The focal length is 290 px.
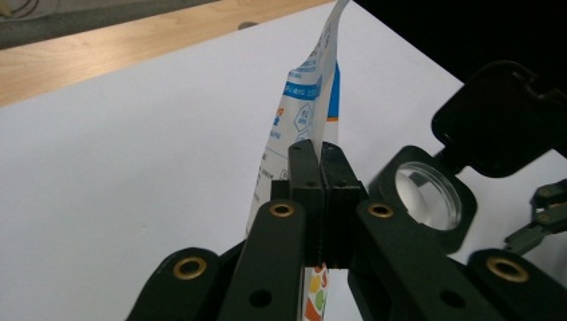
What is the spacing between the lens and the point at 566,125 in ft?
0.638

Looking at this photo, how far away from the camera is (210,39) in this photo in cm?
40.2

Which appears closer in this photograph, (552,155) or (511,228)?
(511,228)

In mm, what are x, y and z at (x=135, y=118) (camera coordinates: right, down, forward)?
(-141, -40, 275)

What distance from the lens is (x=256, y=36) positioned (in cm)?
40.3

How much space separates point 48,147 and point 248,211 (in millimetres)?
172

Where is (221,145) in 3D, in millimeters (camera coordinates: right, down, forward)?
(-61, -15, 286)

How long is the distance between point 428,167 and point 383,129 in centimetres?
14.3

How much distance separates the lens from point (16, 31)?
111.2cm

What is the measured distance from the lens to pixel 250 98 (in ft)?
1.094

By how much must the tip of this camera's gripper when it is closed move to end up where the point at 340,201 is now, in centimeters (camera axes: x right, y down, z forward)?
(0.6, 0.9, -3.0)

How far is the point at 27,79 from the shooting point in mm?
286

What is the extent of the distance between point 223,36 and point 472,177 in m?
0.370

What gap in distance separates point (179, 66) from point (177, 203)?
0.171m

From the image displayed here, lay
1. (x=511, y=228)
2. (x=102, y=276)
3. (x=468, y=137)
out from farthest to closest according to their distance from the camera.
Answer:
(x=511, y=228), (x=468, y=137), (x=102, y=276)

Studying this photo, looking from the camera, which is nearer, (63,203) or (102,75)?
(63,203)

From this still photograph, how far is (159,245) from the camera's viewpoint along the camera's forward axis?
21.9cm

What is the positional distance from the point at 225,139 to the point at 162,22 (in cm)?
22.5

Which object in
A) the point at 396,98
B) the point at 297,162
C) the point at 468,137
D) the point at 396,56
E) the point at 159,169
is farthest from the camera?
the point at 396,56

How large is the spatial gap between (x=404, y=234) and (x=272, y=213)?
0.104 feet

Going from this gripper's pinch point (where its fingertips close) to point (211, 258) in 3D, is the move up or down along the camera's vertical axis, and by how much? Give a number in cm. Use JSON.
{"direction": "down", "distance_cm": 1.9}

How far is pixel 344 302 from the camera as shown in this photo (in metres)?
0.235

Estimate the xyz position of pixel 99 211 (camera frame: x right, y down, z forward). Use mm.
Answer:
(-141, 39, 220)

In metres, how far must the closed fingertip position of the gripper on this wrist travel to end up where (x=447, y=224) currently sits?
0.161

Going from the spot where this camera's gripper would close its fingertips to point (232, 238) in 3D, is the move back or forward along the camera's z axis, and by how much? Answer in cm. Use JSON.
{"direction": "forward", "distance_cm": 12.7}

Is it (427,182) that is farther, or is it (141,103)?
(141,103)

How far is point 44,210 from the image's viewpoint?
0.210 meters
